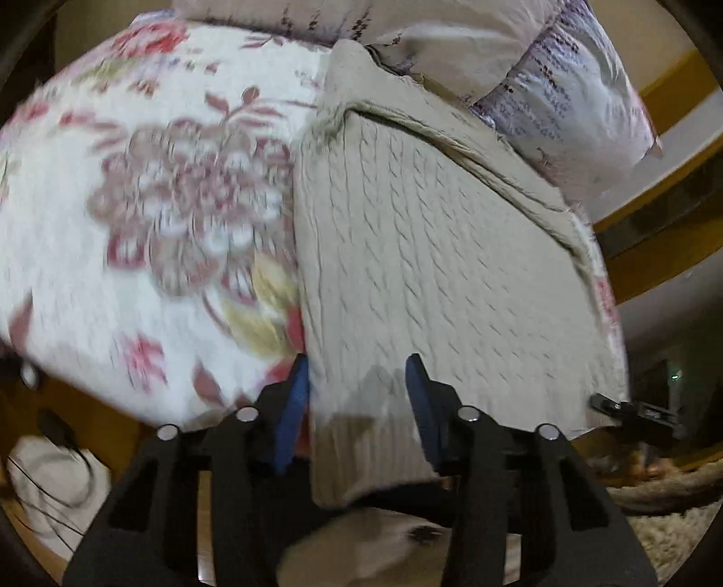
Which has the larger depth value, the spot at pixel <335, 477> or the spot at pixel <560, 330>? the spot at pixel <560, 330>
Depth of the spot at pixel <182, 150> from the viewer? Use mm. 132 millimetres
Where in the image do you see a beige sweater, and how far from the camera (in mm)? <443, 271>, 192 millimetres
